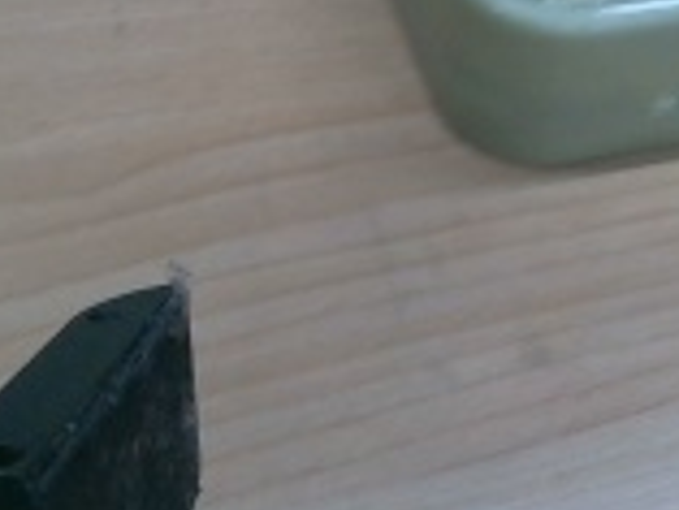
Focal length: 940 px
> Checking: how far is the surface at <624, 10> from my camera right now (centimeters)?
approximately 16.0 cm
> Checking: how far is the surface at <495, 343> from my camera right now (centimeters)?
approximately 16.0 cm
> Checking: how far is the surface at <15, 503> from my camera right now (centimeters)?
approximately 6.6 cm
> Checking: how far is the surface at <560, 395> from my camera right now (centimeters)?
approximately 15.5 cm
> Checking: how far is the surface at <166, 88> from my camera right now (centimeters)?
approximately 19.5 cm
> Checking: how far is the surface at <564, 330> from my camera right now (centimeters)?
approximately 16.2 cm
